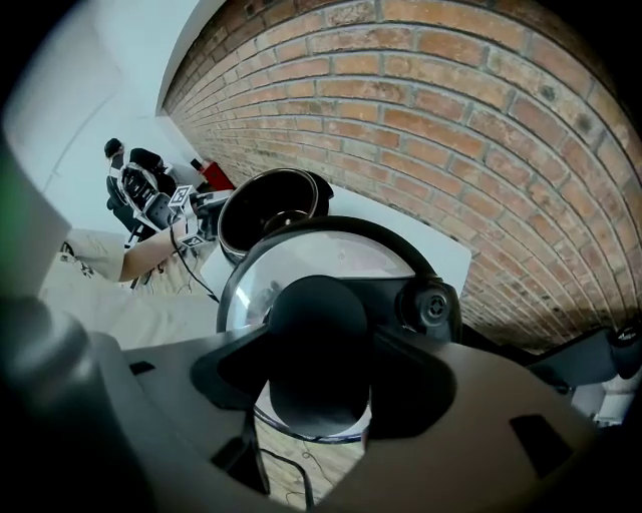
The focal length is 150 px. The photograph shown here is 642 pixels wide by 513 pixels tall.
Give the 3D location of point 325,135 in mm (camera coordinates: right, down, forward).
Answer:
(17, -368, 420)

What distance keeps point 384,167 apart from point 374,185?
0.084m

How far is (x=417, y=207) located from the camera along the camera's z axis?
423mm

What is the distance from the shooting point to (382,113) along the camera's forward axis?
266 millimetres

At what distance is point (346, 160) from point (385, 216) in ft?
0.743

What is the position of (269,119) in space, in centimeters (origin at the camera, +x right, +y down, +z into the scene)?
(-20.4, -52.6, 48.3)

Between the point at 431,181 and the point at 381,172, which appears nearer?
the point at 431,181

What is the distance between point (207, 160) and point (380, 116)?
2.240 m

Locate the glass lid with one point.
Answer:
(322, 254)

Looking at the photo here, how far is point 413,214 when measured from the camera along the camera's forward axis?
0.455 meters

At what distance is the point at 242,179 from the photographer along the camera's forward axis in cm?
136.9

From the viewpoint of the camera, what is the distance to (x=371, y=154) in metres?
0.383

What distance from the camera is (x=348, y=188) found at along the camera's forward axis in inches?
22.39

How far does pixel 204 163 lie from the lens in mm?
1526

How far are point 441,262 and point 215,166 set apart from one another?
223.8cm

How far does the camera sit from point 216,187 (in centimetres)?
166.1

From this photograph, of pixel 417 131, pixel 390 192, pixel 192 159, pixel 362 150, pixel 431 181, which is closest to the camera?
pixel 417 131

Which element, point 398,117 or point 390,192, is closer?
point 398,117
